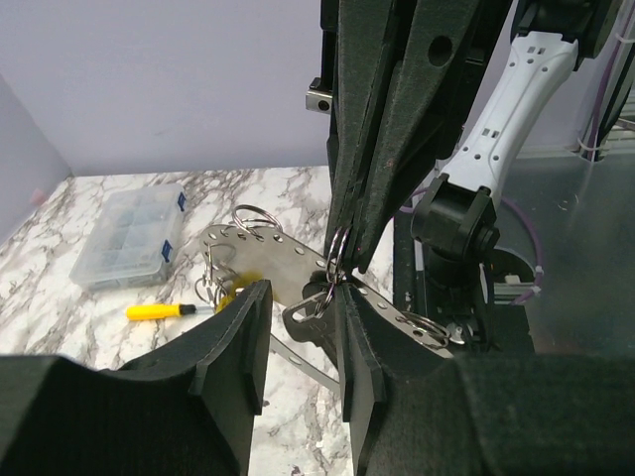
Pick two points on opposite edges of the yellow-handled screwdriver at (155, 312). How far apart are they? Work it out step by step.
True size ~ 11.3 cm
Edge pixels: (126, 312), (207, 312)
Size in pixels = 207 - 126 = 81 px
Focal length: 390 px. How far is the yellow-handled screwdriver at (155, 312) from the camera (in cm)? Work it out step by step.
Depth = focal length * true size / size in pixels = 390 * 11.3 / 81 = 54.4 cm
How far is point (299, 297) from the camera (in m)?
0.158
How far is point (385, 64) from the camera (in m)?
0.135
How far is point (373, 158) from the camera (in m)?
0.142
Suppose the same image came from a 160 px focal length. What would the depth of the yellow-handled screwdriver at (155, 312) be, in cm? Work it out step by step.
Depth = focal length * true size / size in pixels = 160 * 11.3 / 81 = 22.3 cm
